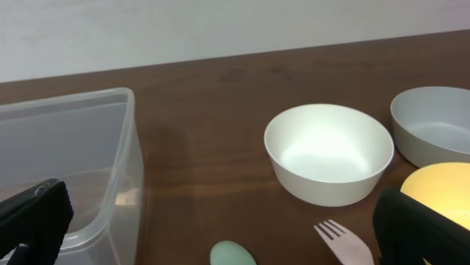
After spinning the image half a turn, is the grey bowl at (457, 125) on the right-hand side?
no

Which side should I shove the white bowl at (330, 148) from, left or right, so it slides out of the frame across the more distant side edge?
right

